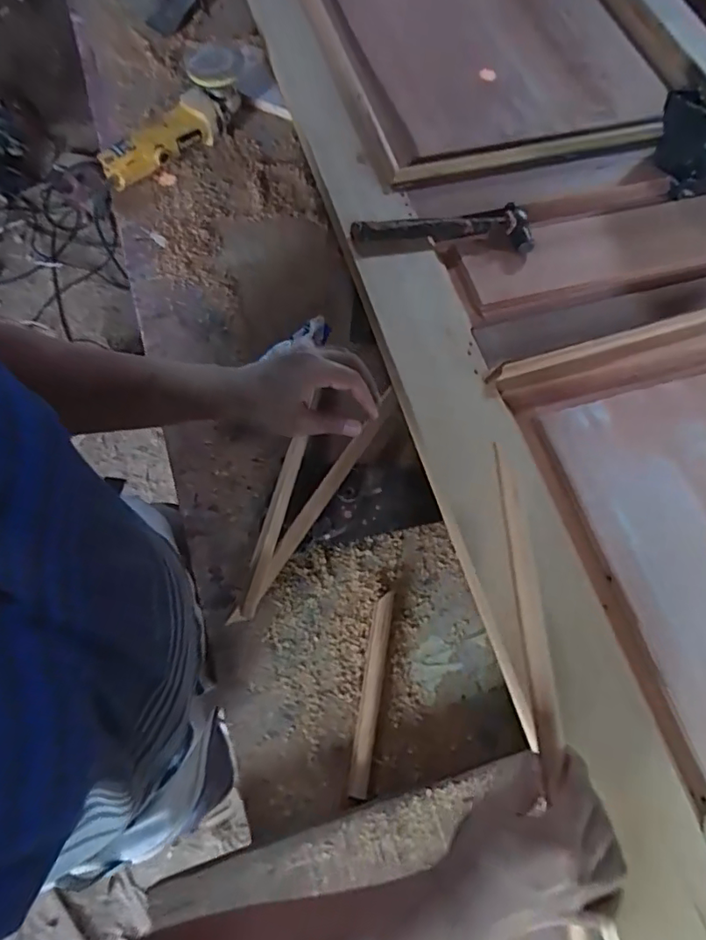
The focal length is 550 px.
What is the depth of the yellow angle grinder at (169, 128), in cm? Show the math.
Edge pixels: (241, 55), (117, 190)
Real size ≈ 30.1 cm
Size in the image = √((241 − 117)² + (190 − 55)²) = 183 px
Distance from the camera = focal length × real size / size in the image = 550 × 30.1 / 183 = 90.5 cm
